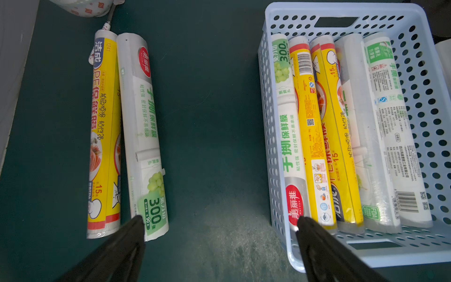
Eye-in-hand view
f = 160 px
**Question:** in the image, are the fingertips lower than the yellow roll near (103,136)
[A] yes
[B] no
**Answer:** A

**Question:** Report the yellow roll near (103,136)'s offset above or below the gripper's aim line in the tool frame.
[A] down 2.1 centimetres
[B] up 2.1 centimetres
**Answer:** A

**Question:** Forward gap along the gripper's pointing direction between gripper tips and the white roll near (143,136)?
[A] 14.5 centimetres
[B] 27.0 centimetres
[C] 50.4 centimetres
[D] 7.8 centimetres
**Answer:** A

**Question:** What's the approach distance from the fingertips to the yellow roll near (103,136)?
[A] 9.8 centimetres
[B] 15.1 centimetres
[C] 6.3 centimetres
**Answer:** B

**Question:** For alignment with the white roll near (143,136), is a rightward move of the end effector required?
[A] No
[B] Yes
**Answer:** A

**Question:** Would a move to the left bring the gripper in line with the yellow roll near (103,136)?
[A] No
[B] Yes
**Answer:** B

